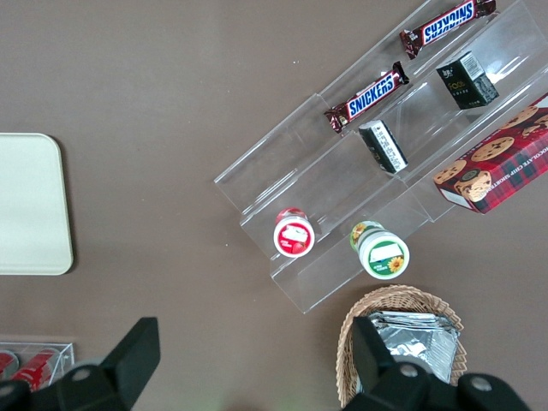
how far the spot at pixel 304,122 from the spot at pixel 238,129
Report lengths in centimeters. 11.1 cm.
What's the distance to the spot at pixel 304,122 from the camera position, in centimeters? 56.6 cm.
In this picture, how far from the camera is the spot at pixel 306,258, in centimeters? 57.6 cm.
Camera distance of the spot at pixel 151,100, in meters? 0.556 m.
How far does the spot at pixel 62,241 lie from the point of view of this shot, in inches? 23.6 in.
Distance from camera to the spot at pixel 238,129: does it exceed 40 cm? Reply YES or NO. YES.
